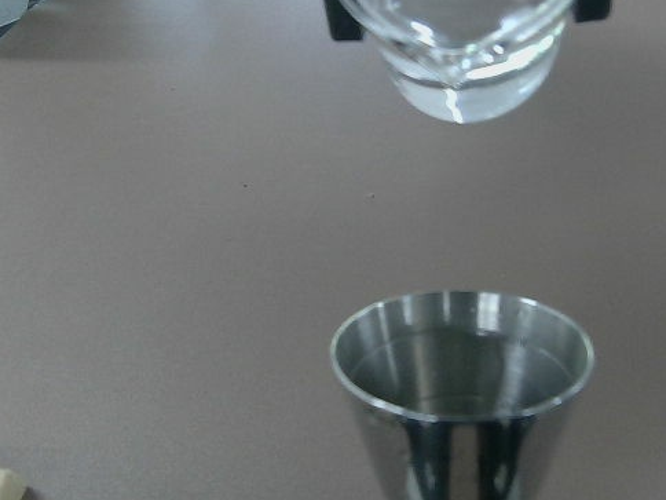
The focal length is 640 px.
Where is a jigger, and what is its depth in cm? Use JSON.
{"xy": [460, 400], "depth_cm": 14.2}
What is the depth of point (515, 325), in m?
0.139
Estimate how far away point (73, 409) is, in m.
0.333
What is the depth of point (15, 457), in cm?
31.5
